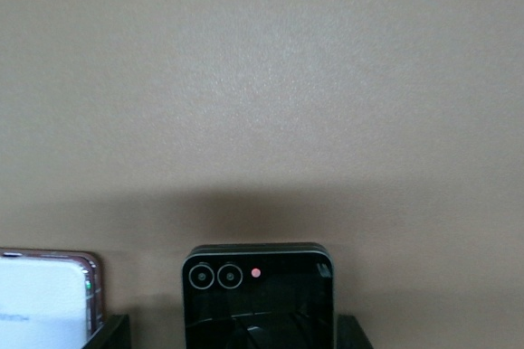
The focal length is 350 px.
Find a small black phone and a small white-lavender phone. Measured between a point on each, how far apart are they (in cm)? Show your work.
Small black phone: at (258, 300), depth: about 15.1 cm
Small white-lavender phone: at (33, 302), depth: about 16.6 cm
Offset in the image plane: about 10.8 cm
Depth offset = 16.6 - 15.1 = 1.5 cm
Straight-line distance = sqrt(offset in the image plane^2 + depth offset^2) = sqrt(10.8^2 + 1.5^2) = 10.9 cm
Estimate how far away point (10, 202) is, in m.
0.174
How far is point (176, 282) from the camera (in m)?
0.177
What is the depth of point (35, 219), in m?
0.175
